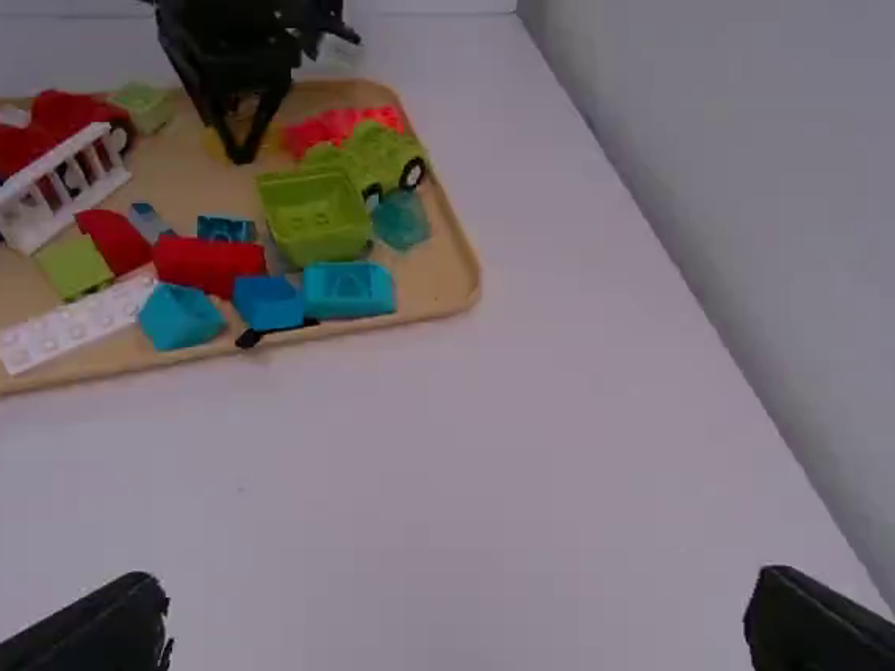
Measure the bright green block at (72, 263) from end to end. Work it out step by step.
Physical size ≈ 3.4 cm
Edge pixels: (58, 241), (89, 290)
Size in pixels = √((89 − 58)² + (290 − 241)²) = 58 px
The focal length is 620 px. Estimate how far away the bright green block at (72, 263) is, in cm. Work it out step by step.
Distance = focal length × physical size ÷ size in pixels = 620 × 3.4 ÷ 58 = 36.3 cm
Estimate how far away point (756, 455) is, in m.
0.403
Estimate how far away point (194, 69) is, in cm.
39.2
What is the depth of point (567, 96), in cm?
60.1
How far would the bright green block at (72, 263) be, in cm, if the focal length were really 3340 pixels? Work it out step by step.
Distance = focal length × physical size ÷ size in pixels = 3340 × 3.4 ÷ 58 = 195.8 cm
